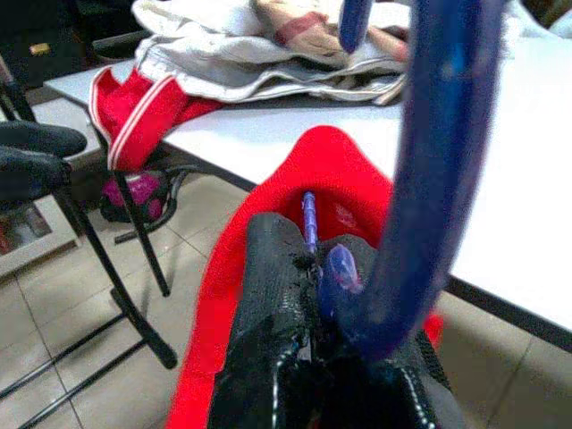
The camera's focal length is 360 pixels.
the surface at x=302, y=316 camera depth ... 2.4 inches.
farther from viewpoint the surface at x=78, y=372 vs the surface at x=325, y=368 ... The surface at x=78, y=372.
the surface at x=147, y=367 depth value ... 36.8 inches.
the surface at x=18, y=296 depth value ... 48.1 inches.
